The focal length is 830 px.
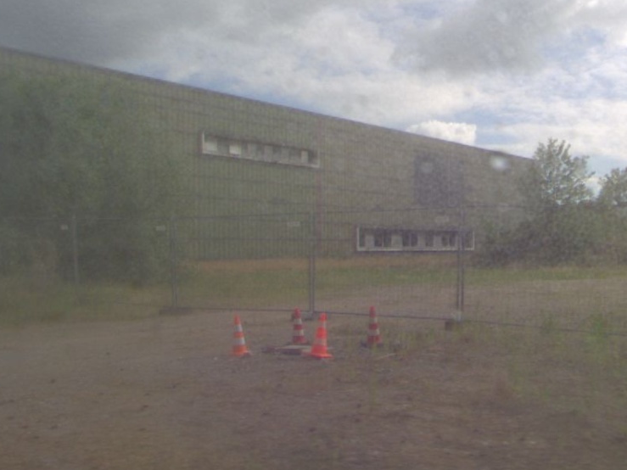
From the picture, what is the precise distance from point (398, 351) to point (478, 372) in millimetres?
1401

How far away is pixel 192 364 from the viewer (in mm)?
10482

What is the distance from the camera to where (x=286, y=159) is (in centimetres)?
5658

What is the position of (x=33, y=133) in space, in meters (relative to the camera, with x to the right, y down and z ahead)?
(-7.88, -2.79, 25.24)

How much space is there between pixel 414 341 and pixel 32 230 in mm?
17203

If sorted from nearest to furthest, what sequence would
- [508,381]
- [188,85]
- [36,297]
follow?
[508,381] → [36,297] → [188,85]

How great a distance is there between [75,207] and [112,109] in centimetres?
517

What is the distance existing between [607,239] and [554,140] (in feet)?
23.8

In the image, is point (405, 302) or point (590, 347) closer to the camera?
point (590, 347)

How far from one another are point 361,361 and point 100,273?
17.5 meters

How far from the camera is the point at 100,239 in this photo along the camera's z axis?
26.5 meters

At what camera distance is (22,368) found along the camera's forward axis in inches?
420

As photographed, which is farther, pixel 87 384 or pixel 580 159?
pixel 580 159

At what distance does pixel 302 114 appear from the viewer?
189 feet

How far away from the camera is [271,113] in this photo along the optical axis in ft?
181

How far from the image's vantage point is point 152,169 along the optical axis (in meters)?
27.6

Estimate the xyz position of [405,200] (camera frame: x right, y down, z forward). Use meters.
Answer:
(7.66, -2.68, 67.30)

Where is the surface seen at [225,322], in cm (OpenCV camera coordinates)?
(-155, 154, 1557)

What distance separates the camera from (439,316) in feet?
53.8

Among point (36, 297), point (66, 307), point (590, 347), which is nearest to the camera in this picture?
point (590, 347)

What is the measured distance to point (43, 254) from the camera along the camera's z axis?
21069 mm

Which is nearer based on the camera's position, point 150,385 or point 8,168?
point 150,385

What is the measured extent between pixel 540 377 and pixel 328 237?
50.7 meters
